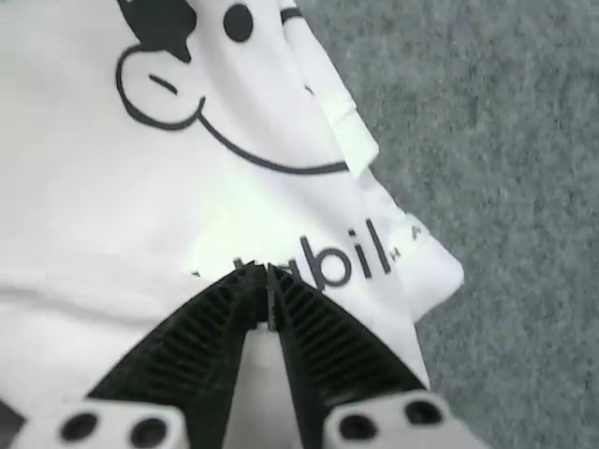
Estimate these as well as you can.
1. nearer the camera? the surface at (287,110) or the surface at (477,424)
The surface at (287,110)
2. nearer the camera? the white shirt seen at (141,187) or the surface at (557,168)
The white shirt seen at (141,187)
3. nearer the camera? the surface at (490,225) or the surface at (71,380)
The surface at (71,380)
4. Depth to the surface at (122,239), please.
13.6 centimetres
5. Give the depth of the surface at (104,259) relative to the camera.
13.4 centimetres
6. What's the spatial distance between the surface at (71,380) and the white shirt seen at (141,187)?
6.3 centimetres
